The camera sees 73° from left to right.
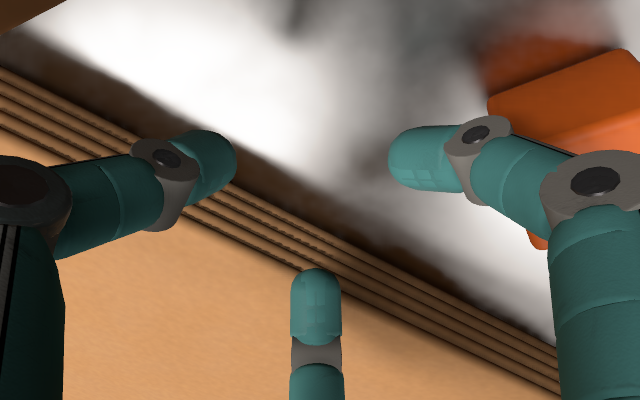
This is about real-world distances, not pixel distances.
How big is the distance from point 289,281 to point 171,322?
0.091 m

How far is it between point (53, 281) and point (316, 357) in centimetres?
11.4

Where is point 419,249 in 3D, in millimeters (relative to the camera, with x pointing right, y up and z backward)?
(55, -27, -240)

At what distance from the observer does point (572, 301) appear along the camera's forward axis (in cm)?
7.5

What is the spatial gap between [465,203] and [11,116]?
0.693 ft

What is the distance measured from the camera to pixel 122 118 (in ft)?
0.701

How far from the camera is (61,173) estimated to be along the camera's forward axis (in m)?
0.097

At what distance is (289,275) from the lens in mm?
211

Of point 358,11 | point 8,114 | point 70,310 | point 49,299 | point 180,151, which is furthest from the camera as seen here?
point 70,310

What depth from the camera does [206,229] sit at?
0.664ft

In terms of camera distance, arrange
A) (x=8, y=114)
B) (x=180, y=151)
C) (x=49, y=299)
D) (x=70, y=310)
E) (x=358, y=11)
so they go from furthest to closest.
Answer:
(x=70, y=310) > (x=8, y=114) > (x=358, y=11) > (x=180, y=151) > (x=49, y=299)

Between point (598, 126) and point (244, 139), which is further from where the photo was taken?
point (244, 139)

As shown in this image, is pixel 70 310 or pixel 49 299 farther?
pixel 70 310

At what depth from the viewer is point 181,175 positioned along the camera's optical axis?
12.0cm

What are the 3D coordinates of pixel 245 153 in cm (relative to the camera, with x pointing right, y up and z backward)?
(-3.7, 2.3, -21.5)

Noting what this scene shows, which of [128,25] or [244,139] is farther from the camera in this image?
[244,139]

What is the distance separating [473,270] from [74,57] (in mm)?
228

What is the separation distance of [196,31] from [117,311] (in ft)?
0.565

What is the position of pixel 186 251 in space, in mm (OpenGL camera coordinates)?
(-65, -25, -210)

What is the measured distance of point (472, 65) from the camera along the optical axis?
0.169 metres

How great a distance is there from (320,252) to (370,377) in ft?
0.299

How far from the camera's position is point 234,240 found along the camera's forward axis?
0.207 metres

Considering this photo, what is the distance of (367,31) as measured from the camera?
0.548 ft
